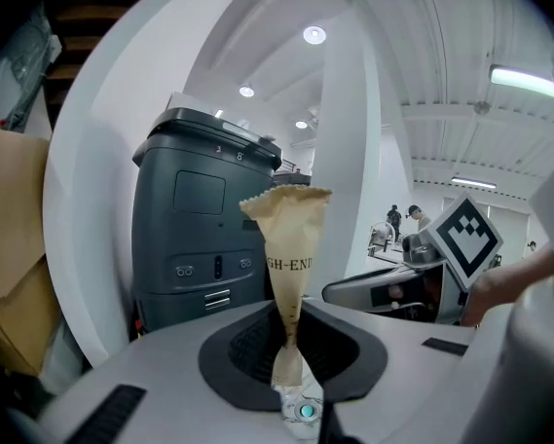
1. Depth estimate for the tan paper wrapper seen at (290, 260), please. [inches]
Roughly 3.0 inches.
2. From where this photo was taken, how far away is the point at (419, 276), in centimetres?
It's roughly 9.4 centimetres from the lens.
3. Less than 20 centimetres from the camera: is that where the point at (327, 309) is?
yes
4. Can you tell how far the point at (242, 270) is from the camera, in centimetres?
I'd estimate 57.0 centimetres.
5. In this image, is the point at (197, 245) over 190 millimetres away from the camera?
yes
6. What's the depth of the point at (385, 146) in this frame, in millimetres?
Maybe 4288 millimetres.
